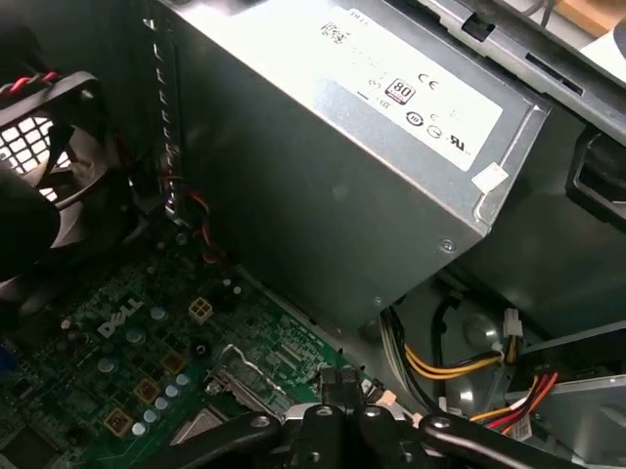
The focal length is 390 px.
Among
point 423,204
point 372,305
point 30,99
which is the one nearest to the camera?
point 30,99

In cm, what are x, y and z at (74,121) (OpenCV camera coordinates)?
(-7.1, -3.5, 11.5)

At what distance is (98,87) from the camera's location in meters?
0.111

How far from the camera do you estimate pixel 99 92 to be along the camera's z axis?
0.112m

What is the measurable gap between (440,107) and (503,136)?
26 millimetres

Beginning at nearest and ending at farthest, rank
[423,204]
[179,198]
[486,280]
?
[423,204] → [179,198] → [486,280]

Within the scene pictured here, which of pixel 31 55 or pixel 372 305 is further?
pixel 372 305

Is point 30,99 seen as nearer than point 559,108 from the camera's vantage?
Yes

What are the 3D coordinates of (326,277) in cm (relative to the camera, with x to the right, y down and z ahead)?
(0.7, 1.9, 19.9)

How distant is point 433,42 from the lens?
0.159m

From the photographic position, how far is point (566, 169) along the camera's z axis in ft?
0.618

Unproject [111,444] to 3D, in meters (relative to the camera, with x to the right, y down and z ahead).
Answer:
(-0.099, 0.101, 0.188)

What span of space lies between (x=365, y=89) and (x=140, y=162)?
5.50 inches

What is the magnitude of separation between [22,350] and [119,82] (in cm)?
14.4

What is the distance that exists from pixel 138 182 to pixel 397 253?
15.6 cm

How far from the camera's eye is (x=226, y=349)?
22.2cm

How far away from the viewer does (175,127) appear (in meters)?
0.183

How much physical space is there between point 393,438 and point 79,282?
0.638 feet

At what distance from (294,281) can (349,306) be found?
3.8cm

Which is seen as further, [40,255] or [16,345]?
[16,345]

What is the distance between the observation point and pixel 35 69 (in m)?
0.111

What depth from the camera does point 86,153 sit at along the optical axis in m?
0.158

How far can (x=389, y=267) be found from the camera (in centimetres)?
16.1
